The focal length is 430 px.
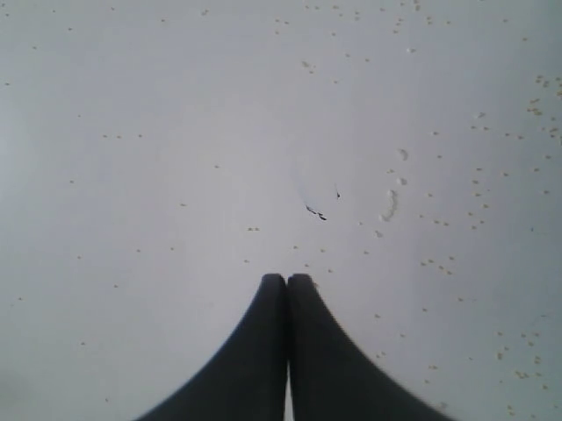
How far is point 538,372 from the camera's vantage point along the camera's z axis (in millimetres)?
228

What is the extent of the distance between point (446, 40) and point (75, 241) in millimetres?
261

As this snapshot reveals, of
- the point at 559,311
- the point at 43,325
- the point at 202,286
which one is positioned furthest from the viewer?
the point at 43,325

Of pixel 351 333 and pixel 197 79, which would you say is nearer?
pixel 351 333

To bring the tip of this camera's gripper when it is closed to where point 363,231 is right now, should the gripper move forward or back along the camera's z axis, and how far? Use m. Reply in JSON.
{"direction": "forward", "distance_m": 0.130}

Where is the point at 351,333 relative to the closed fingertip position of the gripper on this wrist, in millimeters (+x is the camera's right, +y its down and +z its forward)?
(40, 50, 129)

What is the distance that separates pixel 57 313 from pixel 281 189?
17.1cm

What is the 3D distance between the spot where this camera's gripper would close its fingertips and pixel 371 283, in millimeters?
139

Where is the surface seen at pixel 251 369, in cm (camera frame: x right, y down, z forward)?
(-0.5, 3.0, 7.2)

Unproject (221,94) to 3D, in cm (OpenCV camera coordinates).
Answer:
(-3.6, -6.1, 27.1)

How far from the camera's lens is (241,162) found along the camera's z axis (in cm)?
26.6

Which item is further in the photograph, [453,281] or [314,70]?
[314,70]

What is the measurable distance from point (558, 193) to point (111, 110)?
0.27m

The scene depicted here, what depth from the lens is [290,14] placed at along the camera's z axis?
0.867 feet

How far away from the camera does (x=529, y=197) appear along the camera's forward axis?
23.2cm

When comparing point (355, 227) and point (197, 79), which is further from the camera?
point (197, 79)

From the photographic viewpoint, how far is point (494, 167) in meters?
0.24

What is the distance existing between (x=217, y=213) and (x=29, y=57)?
174mm

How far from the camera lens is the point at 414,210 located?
9.62 inches

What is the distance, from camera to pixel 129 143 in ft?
0.93

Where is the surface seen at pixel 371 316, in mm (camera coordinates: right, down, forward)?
(52, 71, 247)

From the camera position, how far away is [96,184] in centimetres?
28.6

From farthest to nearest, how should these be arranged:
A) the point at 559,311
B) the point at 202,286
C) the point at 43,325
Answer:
the point at 43,325
the point at 202,286
the point at 559,311

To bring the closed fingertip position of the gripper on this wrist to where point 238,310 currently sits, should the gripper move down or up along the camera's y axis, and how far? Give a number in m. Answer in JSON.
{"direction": "down", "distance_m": 0.041}

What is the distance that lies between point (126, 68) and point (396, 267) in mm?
211

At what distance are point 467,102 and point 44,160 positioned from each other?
27.0cm

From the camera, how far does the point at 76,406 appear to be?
11.14 inches
